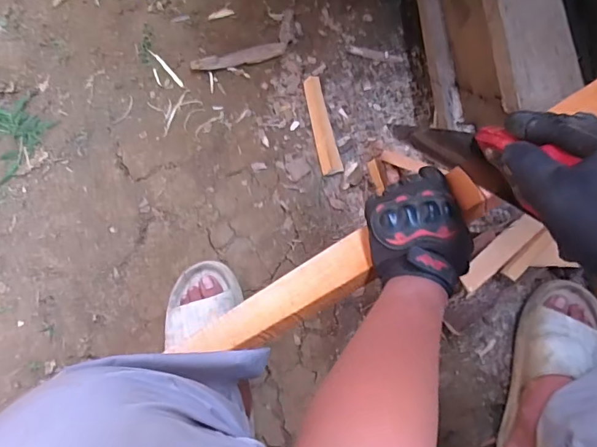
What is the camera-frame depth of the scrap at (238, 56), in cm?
83.4
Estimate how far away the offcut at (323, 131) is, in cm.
80.2
